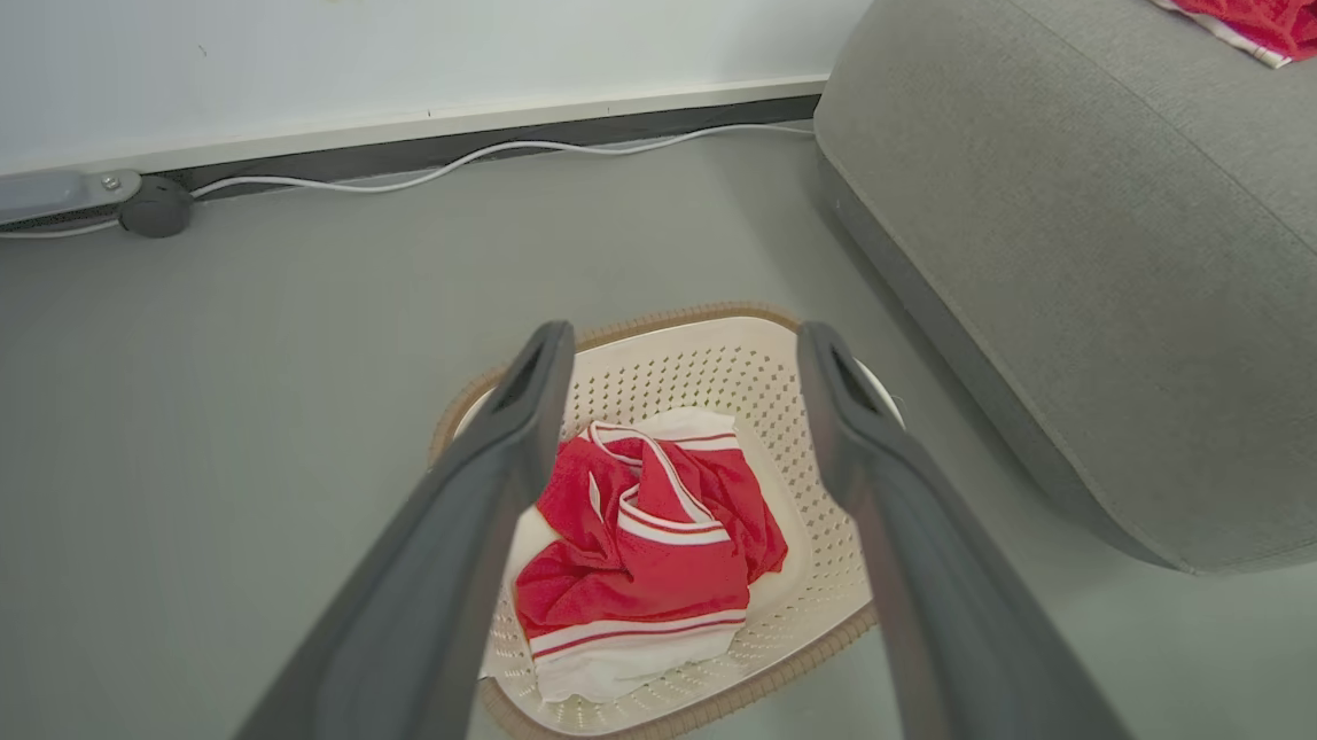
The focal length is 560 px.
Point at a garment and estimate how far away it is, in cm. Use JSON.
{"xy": [632, 592], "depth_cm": 34.3}
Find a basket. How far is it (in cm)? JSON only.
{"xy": [708, 357], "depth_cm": 41.7}
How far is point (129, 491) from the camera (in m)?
0.376
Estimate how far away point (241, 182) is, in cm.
51.5
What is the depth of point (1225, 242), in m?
0.302
